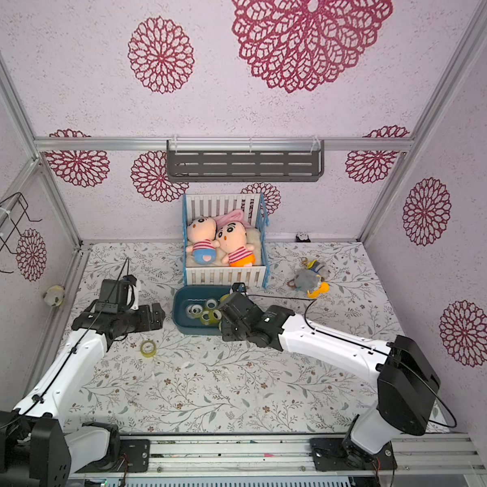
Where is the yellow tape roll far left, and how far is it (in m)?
(148, 348), 0.945 m
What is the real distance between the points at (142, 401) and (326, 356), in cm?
54.8
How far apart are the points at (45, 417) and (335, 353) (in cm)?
45.2
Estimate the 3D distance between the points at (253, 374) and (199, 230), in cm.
51.0
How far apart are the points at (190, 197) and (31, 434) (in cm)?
86.0
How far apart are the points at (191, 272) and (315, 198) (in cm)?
55.8
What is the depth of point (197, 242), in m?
1.08
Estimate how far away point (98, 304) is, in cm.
65.0
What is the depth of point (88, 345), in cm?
53.6
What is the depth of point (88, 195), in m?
1.12
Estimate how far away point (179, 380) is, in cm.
88.4
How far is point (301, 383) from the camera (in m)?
0.88
